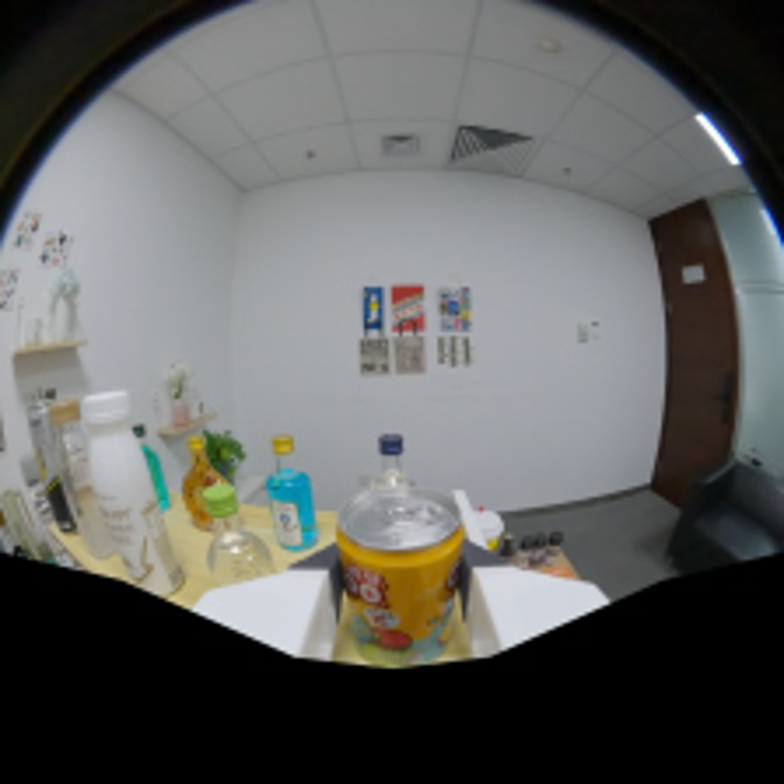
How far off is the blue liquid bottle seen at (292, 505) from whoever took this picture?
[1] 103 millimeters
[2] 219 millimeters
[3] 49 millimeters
2
